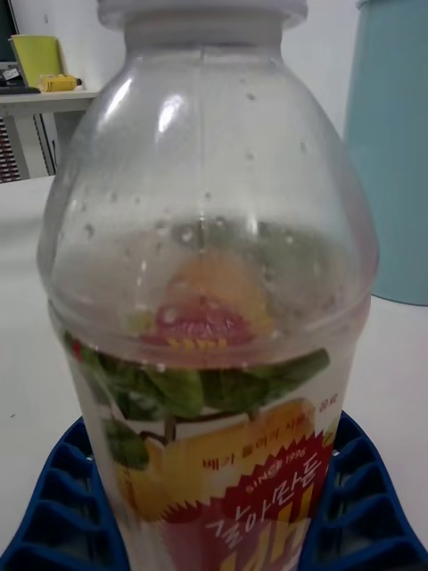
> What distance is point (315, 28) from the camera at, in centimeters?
47.5 centimeters.
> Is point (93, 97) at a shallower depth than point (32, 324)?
No.
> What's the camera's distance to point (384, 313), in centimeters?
29.4 centimeters.
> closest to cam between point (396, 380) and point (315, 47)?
Point (396, 380).
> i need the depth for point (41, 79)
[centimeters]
143.6 centimeters.
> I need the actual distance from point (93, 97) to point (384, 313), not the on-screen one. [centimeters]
153.3 centimeters.
